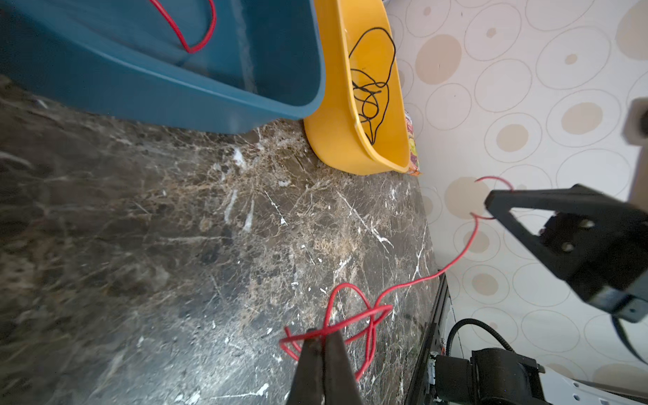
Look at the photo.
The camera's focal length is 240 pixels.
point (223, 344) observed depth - 14 centimeters
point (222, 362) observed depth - 14 centimeters
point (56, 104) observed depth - 10 centimeters
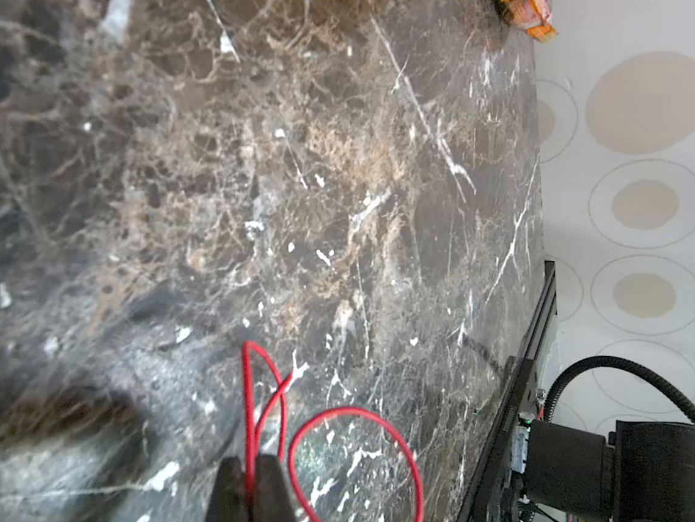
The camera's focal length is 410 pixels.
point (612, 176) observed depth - 60 centimeters
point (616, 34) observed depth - 54 centimeters
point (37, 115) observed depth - 7 centimeters
